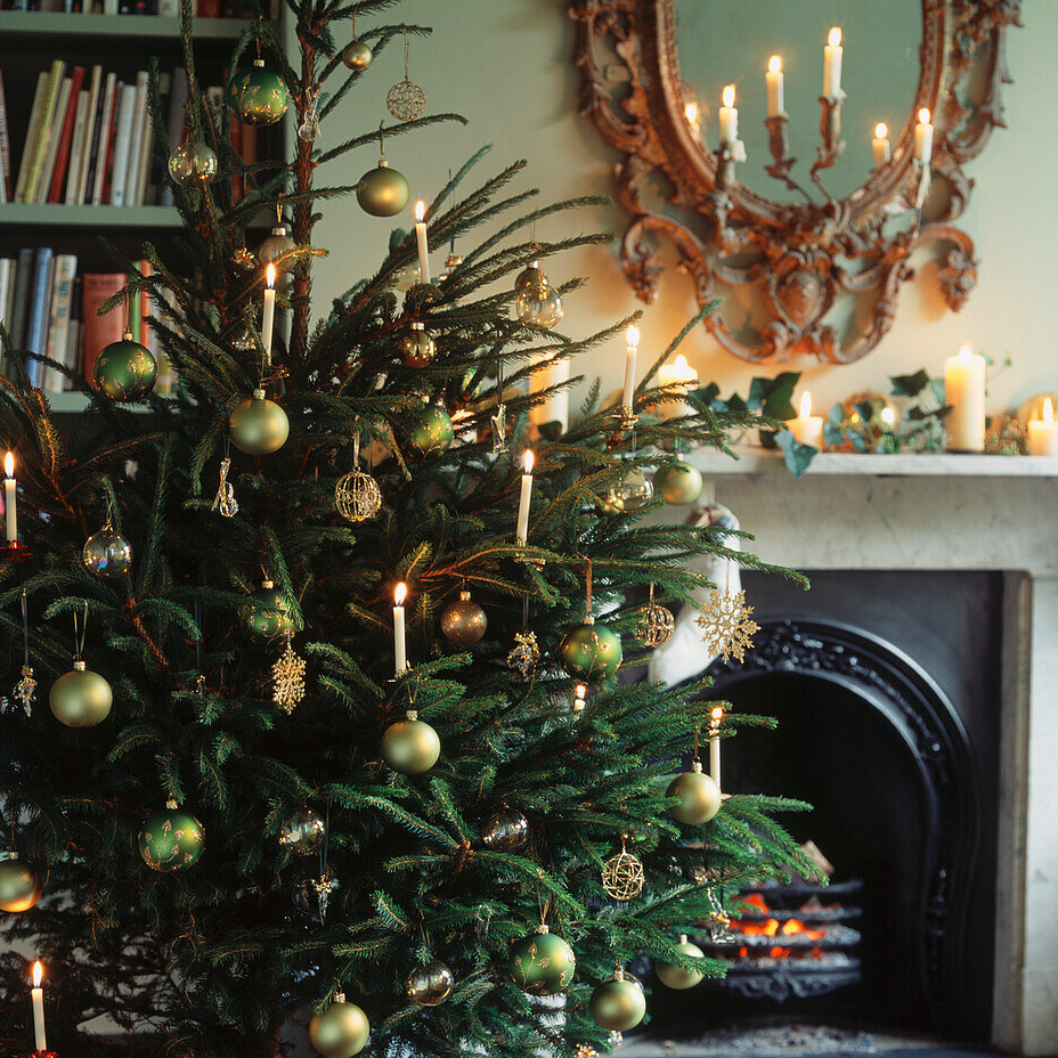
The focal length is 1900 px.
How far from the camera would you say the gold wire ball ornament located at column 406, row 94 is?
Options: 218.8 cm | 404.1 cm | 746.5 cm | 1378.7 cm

218.8 cm

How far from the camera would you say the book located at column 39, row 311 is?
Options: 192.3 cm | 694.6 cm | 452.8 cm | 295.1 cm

295.1 cm

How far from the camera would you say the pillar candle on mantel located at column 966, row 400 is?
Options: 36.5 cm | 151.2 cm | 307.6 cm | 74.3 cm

307.6 cm

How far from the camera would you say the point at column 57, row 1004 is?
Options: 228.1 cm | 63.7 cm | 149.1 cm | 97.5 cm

228.1 cm

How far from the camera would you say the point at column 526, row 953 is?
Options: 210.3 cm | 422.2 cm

210.3 cm

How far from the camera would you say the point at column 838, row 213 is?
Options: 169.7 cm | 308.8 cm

308.8 cm

